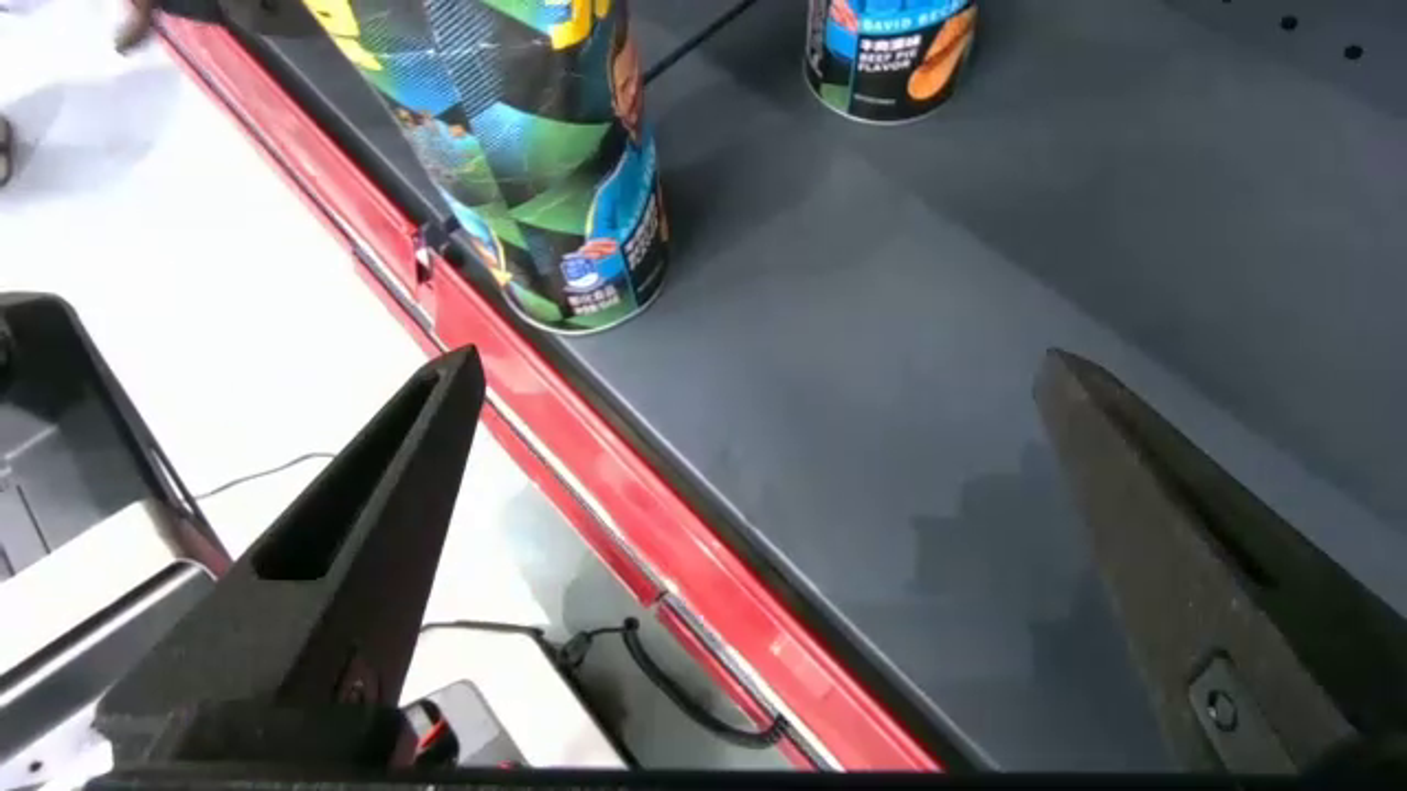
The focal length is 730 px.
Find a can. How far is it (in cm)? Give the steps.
Location: (887, 45)
Endpoints: (805, 61), (964, 61)
Size in the image = 964 - 805 = 159 px
Physical size: about 5.9 cm
Depth = focal length * physical size / size in the image = 730 * 5.9 / 159 = 27.1 cm
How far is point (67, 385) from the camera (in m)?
0.470
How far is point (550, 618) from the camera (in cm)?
110.6
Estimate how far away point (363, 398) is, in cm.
131.2
